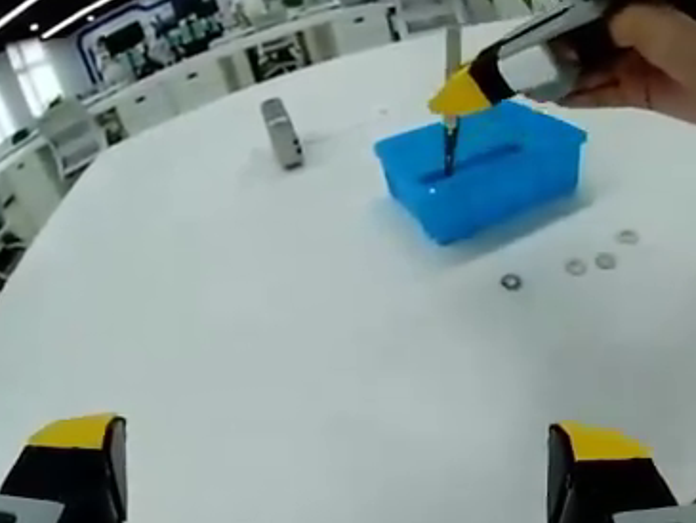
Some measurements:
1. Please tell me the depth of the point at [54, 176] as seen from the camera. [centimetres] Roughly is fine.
241 centimetres
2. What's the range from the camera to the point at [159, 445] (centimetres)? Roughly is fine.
23 centimetres
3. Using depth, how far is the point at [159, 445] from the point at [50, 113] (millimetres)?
2976 millimetres
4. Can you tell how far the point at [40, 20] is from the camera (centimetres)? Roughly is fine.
379 centimetres
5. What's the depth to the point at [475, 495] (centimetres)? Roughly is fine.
17 centimetres
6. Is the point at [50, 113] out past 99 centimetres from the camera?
yes
